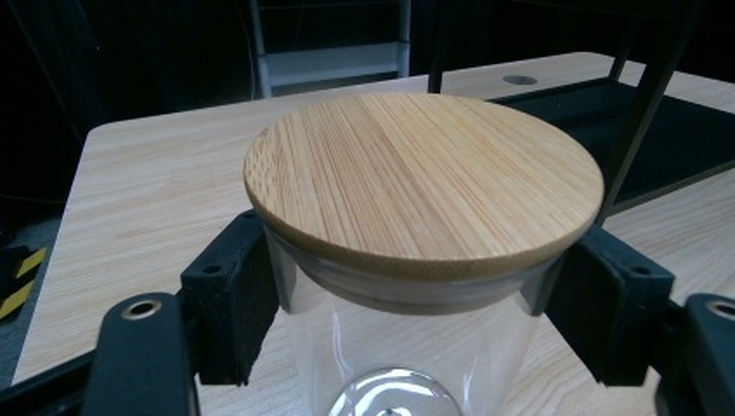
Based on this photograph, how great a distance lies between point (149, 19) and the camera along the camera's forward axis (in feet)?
5.32

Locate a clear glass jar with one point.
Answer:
[408,356]

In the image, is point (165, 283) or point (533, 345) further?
point (165, 283)

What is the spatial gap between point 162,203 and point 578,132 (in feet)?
1.23

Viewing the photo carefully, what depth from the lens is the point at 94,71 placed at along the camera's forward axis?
44.90 inches

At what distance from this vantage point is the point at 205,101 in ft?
6.19

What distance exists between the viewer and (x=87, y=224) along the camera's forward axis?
0.27 m

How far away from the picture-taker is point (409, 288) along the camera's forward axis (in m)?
0.05

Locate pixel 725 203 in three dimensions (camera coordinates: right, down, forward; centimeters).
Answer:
(27.2, -0.4, 28.4)

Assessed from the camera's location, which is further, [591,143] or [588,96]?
[588,96]

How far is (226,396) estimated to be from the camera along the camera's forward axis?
0.16m

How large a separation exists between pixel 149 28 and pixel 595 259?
202.5 centimetres

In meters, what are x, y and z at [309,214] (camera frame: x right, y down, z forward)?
(-0.008, 0.001, 0.052)

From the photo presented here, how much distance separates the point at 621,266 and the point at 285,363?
15.3cm

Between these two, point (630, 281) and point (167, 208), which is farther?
point (167, 208)

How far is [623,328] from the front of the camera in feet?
0.22

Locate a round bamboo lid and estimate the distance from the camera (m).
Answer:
[423,174], 0.060 m

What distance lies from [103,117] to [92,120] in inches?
1.23

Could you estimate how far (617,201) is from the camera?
26.0 cm
